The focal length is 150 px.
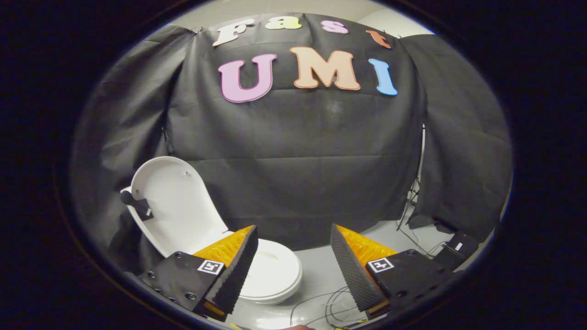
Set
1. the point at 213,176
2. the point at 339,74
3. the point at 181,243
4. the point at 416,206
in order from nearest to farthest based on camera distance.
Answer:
1. the point at 181,243
2. the point at 339,74
3. the point at 213,176
4. the point at 416,206

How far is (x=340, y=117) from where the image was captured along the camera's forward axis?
2.105ft

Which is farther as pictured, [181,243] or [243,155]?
[243,155]

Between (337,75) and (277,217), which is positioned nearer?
(337,75)

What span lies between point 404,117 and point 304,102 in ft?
1.892

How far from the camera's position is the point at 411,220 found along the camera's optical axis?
865 mm

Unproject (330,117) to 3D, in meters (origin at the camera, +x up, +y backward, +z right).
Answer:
(0.287, -0.639, 0.152)

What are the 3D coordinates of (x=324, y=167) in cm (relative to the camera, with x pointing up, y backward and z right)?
(2.1, -70.3, 12.8)

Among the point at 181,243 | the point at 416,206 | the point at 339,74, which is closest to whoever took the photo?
the point at 181,243

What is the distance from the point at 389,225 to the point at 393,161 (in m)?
0.608

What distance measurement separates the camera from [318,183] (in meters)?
0.726

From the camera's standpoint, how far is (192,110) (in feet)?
1.925

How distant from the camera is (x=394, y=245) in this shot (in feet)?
2.339

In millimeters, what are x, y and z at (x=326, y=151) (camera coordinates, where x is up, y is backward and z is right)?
(103, -683, 136)

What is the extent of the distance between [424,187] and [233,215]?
1267 mm

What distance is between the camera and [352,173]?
28.35 inches

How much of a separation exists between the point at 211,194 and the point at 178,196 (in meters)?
0.305

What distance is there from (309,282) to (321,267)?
12.8cm

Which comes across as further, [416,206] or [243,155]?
[416,206]

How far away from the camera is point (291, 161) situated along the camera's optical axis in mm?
689

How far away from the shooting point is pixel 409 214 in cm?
94.7

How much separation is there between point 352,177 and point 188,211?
0.775 meters

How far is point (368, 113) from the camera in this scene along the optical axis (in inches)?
25.13
